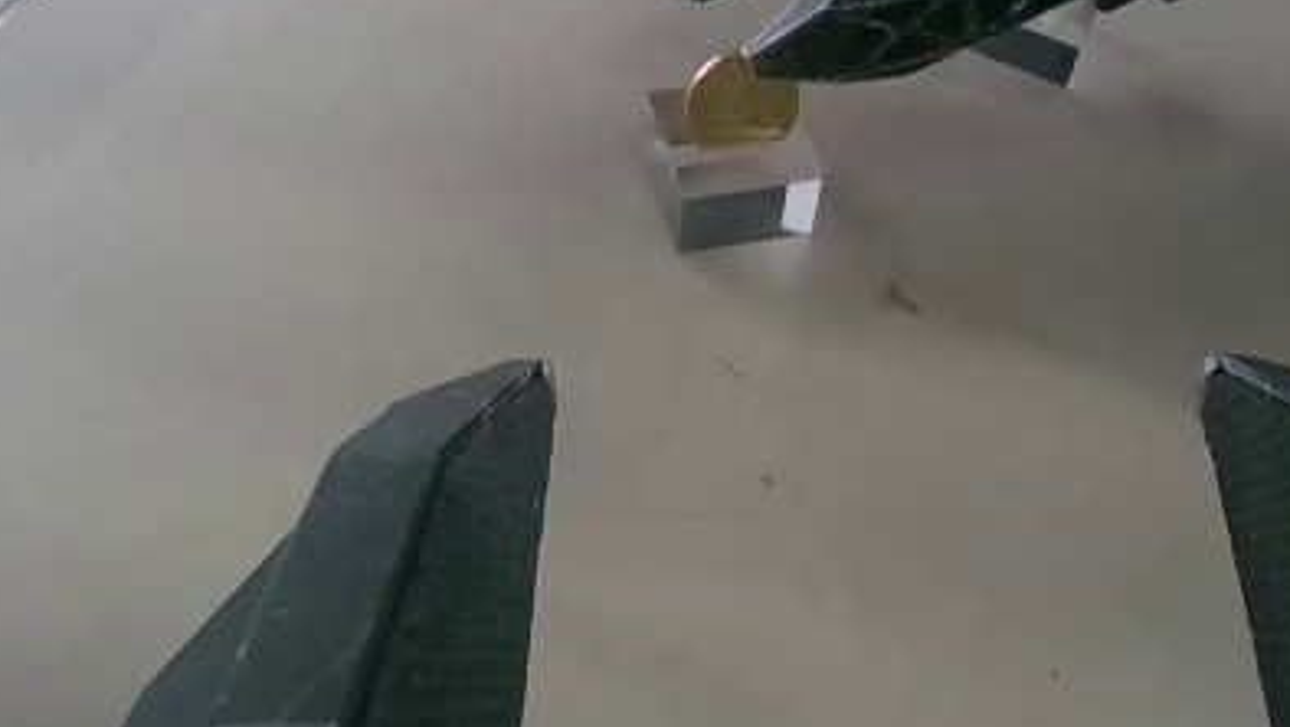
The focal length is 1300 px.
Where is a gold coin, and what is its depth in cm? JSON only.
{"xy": [735, 109], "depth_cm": 25.1}
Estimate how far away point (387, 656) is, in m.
0.06
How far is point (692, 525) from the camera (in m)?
0.21
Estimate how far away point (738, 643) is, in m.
0.20
